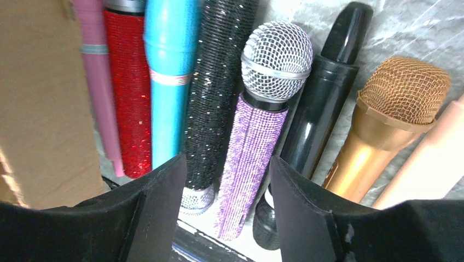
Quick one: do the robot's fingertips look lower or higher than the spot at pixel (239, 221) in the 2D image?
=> Higher
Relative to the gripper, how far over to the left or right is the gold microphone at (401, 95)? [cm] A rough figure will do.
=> 11 centimeters to the right
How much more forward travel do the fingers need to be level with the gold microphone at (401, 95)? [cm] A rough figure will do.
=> 3 centimeters
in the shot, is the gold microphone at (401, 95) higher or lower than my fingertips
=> Higher
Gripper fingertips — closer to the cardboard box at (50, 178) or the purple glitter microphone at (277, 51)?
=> The purple glitter microphone
